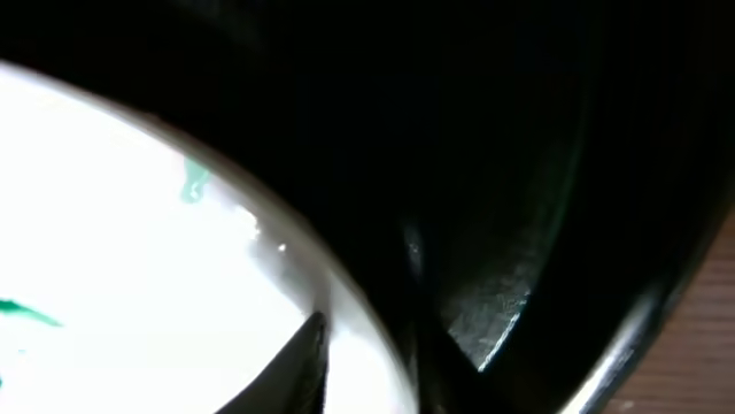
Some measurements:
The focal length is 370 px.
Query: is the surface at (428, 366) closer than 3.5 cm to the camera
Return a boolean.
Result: False
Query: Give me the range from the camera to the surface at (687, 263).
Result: About 8.7 cm.
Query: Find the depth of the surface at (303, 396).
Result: About 6.8 cm.
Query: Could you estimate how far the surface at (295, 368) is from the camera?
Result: About 6.5 cm.
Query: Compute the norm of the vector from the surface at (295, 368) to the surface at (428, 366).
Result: About 2.5 cm.
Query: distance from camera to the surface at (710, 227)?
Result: About 8.3 cm.
